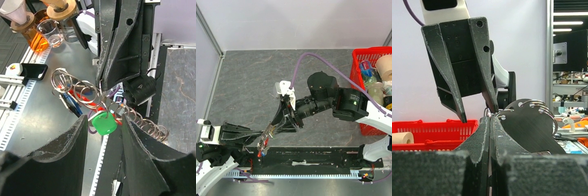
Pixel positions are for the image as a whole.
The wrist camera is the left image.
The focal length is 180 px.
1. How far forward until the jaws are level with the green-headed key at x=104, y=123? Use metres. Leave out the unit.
0.011
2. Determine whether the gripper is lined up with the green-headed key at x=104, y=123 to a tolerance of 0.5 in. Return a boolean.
False
